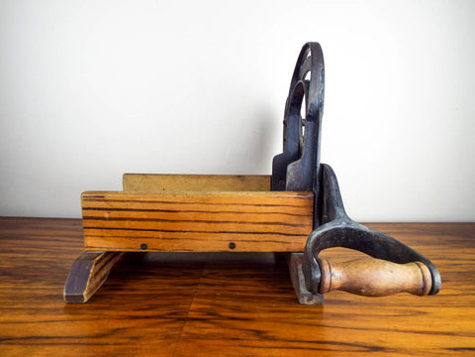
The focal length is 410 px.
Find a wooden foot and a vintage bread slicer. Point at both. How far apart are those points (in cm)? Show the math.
Wooden foot: pixel (88, 275), depth ≈ 45.0 cm
Vintage bread slicer: pixel (251, 215), depth ≈ 46.8 cm
Offset across the image ≈ 18.9 cm
Depth offset = 46.8 - 45.0 = 1.8 cm
Straight-line distance = √(offset across the image² + depth offset²) = √(18.9² + 1.8²) = 19.0 cm
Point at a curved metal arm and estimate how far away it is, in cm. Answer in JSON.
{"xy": [352, 238], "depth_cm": 42.2}
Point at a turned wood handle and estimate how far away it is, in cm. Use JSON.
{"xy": [374, 277], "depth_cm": 34.4}
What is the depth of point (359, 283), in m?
0.344
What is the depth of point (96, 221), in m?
0.467
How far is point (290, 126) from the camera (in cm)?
62.3
